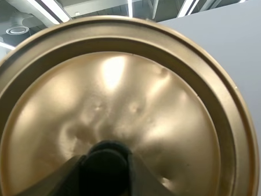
What is the true 3D distance from the surface at <45, 82> to the lid seen at <110, 95> in mm? Format: JSON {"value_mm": 46}
Looking at this photo, is the surface at <126, 5> farther from the camera than the surface at <9, 115>? Format: JSON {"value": true}
Need depth of the lid seen at <110, 95> from the camera. Report lengths in mm. Format: JSON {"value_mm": 151}
Is the separation between the surface at <6, 35> and the camera under 9200mm? Format: JSON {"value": true}
What's the camera-distance offset of the surface at <233, 63> beyond the surface at <227, 180> in mm? Format: JSON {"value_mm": 380}
Give me the range from the camera to the surface at <22, 94>. Report lengths in mm. Format: JSON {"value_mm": 152}
What is the depth value of the surface at <45, 82> in mm? Format: JSON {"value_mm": 154}
distance the surface at <9, 115> and the surface at <6, 35>
Report lengths in mm. Format: JSON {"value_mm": 5135}
